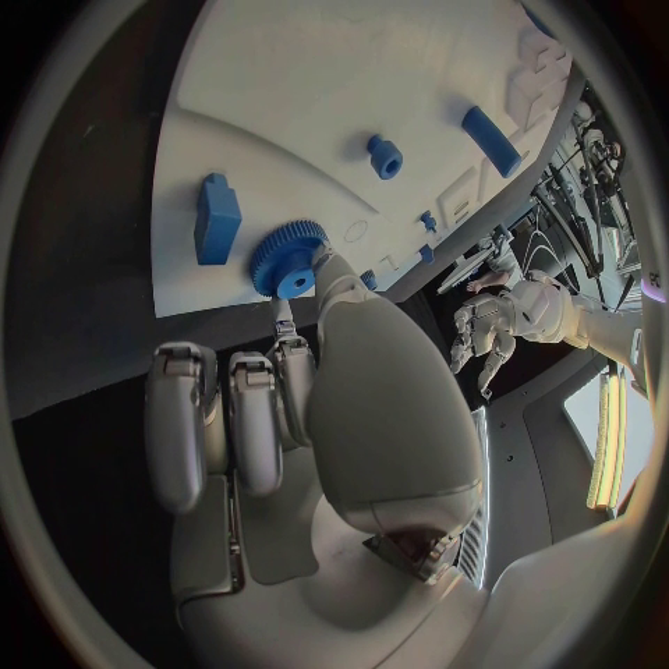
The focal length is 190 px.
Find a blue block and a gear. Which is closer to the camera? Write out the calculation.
Blue block: at (216, 219), depth: about 5.6 cm
Gear: at (287, 261), depth: about 11.8 cm
Comparison: 5.6 < 11.8
Closer: blue block
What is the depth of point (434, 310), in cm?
228.9
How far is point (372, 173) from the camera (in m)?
0.090
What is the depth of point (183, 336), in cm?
15.2
